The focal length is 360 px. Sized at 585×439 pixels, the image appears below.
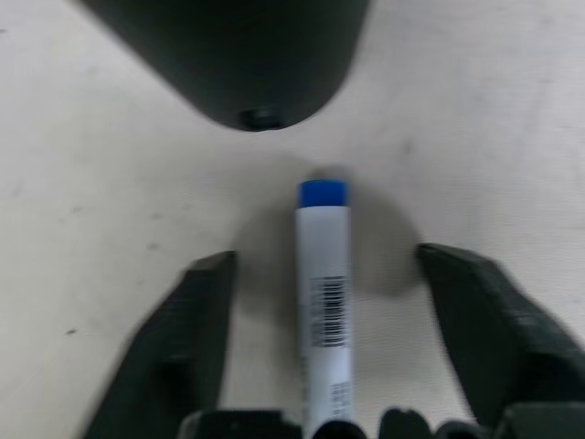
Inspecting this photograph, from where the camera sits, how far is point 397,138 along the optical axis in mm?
109

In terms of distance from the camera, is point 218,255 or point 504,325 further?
point 218,255

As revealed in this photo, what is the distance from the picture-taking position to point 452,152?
0.109 meters

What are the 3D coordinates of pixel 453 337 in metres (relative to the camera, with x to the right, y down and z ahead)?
(0.038, 0.027, 0.084)

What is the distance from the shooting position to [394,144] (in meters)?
0.109

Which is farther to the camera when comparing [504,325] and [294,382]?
[294,382]

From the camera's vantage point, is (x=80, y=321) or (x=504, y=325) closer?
(x=504, y=325)

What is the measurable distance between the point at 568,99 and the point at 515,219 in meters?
0.042

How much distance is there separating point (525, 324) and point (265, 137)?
3.17 inches

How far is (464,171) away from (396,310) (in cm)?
4.7

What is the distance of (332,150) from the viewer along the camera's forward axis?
0.359ft

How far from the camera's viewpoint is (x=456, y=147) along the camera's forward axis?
109 mm

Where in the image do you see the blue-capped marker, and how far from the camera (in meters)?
[324,302], 0.097 meters

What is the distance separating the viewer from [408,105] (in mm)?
110

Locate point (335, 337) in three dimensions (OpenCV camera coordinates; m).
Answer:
(0.012, 0.031, 0.097)

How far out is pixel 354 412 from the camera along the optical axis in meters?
0.103

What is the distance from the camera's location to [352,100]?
0.362ft

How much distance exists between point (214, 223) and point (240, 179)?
0.015 m
